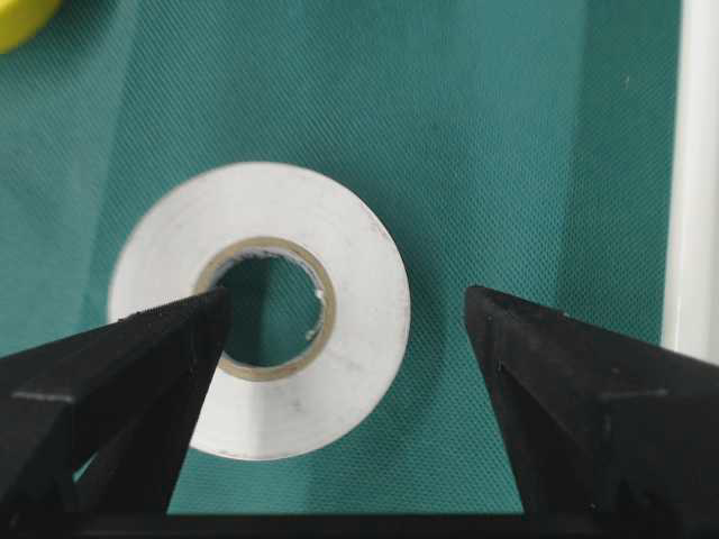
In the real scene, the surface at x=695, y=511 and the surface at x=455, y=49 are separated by 17cm, point to point.
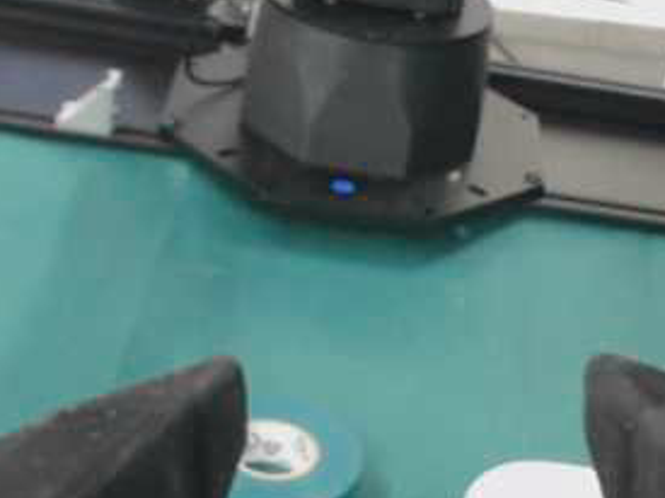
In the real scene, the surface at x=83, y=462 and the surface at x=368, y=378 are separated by 58cm, point to point.
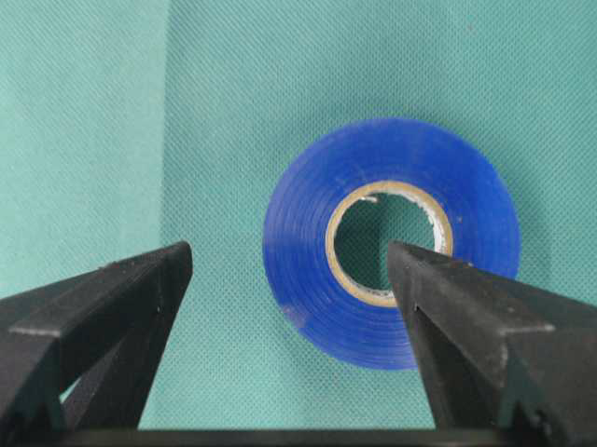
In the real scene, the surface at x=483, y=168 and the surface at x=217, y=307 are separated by 9cm, point to point.
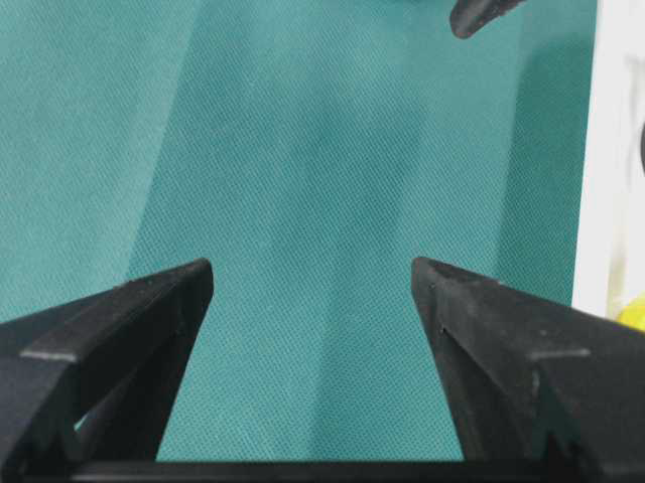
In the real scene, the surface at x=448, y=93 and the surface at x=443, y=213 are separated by 5cm, point to point.
